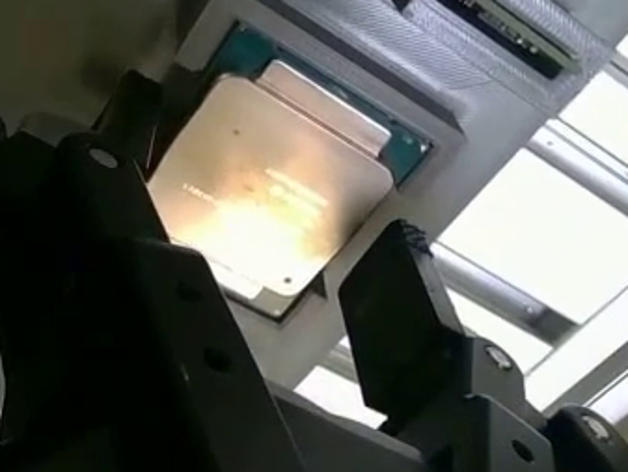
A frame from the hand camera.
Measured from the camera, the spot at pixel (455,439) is 9.8cm away.
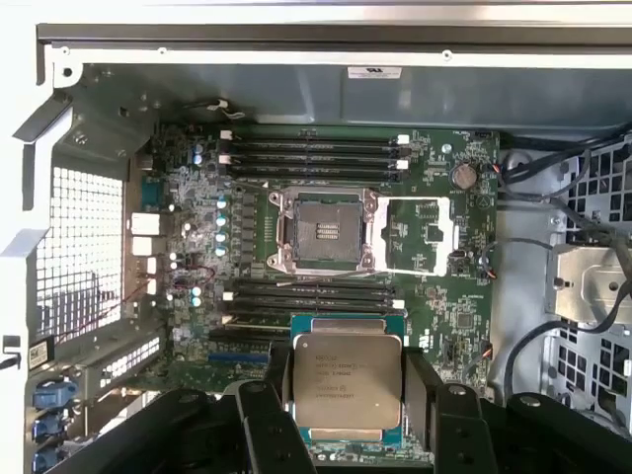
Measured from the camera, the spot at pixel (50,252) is 23.5cm away.
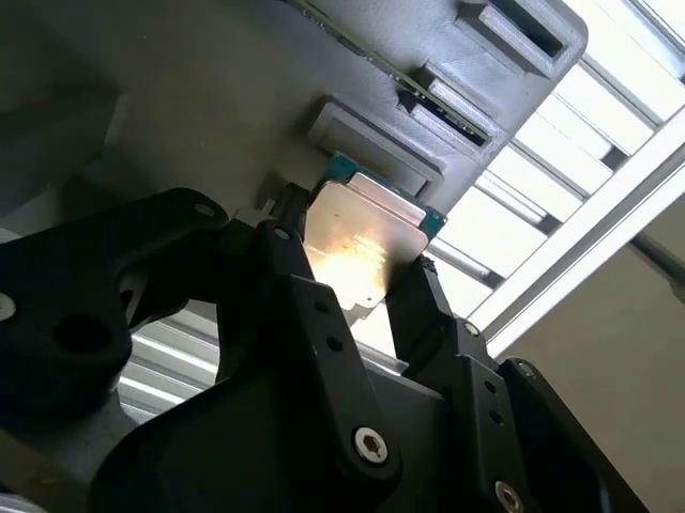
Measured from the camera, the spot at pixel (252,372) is 7.7cm away.
